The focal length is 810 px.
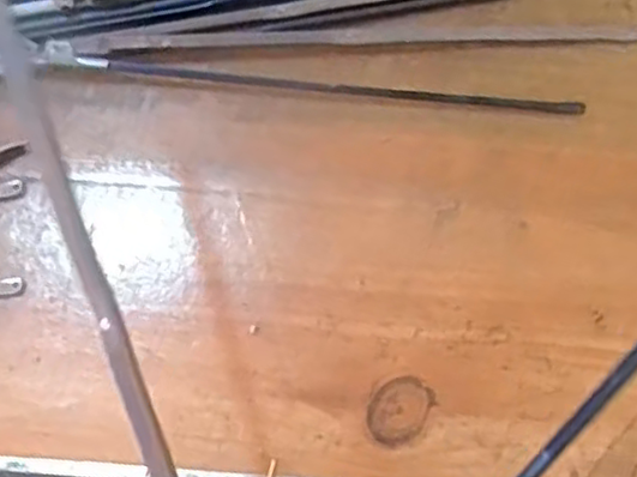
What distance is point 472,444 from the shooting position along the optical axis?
231 millimetres

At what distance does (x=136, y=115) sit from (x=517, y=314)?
0.425 ft

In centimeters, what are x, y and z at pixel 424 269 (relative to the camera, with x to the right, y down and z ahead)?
(3.1, 0.9, 24.1)

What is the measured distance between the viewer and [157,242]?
24.3 centimetres

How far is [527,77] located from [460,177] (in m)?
0.039

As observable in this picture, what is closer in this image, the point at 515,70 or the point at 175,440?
the point at 175,440

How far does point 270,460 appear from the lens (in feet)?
0.751

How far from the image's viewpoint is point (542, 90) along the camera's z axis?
25.3 cm

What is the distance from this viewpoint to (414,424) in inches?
9.13

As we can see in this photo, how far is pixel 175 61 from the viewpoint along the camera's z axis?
0.820ft

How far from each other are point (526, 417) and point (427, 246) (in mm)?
56

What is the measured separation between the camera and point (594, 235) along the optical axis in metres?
0.244

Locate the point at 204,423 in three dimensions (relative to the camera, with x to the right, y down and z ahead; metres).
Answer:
(-0.033, 0.053, 0.231)

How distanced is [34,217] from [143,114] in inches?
1.79

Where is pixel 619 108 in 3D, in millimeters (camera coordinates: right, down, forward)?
(93, -40, 252)

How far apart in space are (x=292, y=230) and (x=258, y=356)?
3.9 centimetres

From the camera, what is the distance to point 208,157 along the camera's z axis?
0.807 ft

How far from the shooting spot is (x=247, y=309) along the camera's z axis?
0.784ft

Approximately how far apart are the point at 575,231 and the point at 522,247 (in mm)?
17
